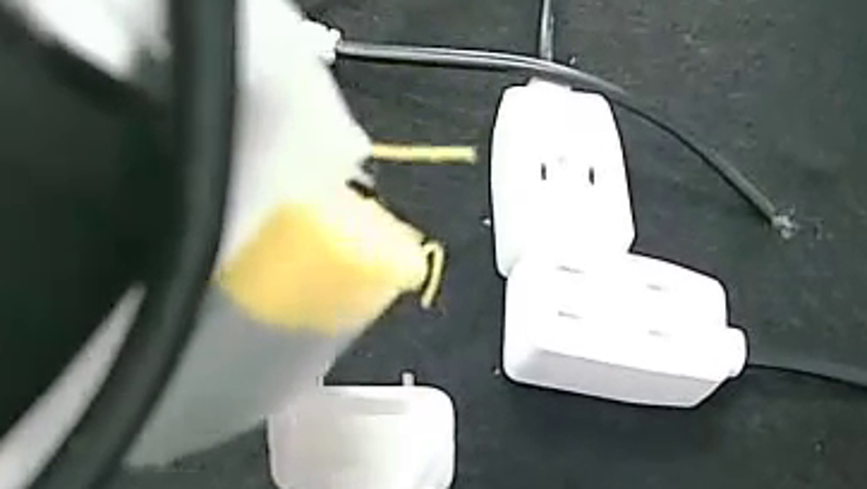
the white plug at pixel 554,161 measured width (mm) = 33
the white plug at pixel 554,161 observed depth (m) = 0.263
